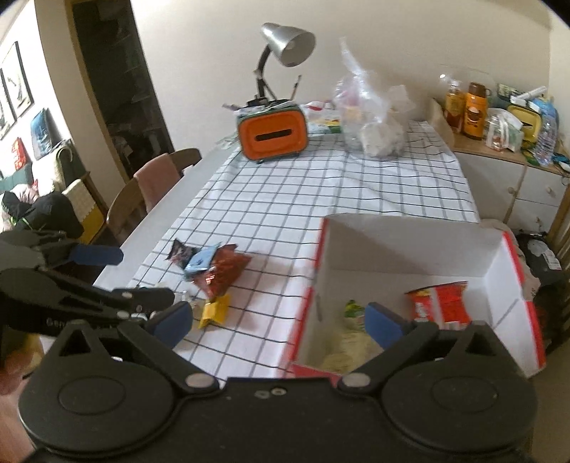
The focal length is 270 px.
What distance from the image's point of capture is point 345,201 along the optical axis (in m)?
0.56

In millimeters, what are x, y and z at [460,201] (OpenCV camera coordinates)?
(407, -94, 494)

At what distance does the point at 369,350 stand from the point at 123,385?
295mm

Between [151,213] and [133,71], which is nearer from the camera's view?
[151,213]

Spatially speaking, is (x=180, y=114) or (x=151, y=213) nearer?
(x=151, y=213)

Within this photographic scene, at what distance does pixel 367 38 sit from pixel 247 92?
557 millimetres

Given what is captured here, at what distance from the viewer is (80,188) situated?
1544mm

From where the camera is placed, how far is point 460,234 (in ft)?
1.03

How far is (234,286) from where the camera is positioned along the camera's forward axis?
435mm

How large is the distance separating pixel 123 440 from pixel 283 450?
3.0 centimetres

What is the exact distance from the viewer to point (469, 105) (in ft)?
1.99

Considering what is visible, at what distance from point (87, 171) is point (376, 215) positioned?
2.17 meters

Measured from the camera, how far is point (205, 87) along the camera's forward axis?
1.04 metres

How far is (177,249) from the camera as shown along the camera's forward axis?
18.60 inches

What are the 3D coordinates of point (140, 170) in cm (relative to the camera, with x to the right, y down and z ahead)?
(-47.0, -24.4, 78.8)

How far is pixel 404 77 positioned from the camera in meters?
0.78

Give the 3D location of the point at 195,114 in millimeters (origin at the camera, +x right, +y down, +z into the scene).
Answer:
(-418, -629, 1153)

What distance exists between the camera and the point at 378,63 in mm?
785

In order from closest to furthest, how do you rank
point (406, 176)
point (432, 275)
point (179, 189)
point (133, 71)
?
1. point (432, 275)
2. point (406, 176)
3. point (179, 189)
4. point (133, 71)

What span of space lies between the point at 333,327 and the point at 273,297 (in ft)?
0.35

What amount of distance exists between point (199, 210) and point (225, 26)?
2.765 feet

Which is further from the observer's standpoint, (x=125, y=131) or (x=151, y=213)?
(x=125, y=131)

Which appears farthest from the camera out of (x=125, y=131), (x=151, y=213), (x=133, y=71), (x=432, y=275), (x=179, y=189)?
(x=125, y=131)
